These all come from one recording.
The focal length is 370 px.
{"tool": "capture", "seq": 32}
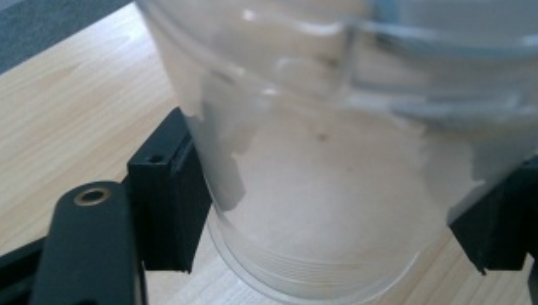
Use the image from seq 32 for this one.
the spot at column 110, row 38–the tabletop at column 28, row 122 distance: 10.6 cm
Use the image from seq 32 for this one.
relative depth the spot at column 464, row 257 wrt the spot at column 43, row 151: -6.4 cm
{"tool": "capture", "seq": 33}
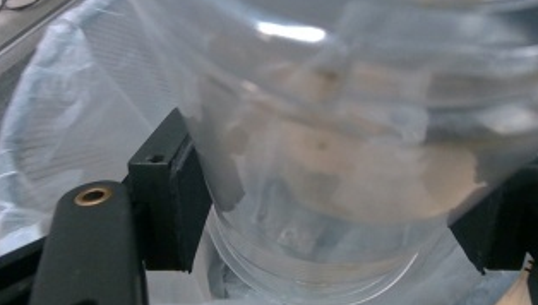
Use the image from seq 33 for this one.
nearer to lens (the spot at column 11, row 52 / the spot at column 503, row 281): the spot at column 503, row 281
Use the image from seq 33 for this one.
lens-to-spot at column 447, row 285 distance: 12.4 cm
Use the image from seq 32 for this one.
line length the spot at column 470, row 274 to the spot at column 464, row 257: 1.1 cm
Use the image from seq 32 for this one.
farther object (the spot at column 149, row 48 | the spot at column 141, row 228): the spot at column 149, row 48
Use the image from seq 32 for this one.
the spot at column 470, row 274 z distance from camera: 23.9 cm
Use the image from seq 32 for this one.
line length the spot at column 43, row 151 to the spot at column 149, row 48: 12.6 cm
